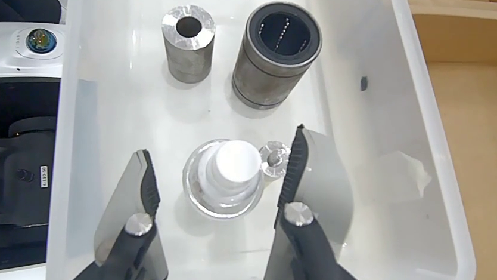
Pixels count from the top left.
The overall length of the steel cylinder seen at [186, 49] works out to 6.0 centimetres.
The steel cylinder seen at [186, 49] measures 3.5 centimetres across.
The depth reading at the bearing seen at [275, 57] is 17.9 centimetres.
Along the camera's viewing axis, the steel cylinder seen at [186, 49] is 20.0 centimetres out.
